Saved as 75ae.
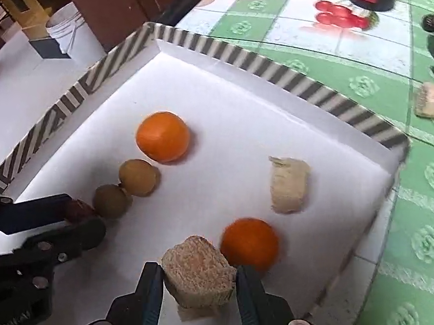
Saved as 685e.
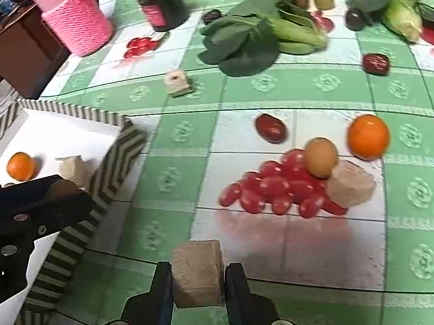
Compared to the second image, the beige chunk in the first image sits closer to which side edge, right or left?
right
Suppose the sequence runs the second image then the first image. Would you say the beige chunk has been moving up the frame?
yes
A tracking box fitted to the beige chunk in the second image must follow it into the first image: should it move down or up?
up
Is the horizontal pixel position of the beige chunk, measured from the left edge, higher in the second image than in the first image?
no
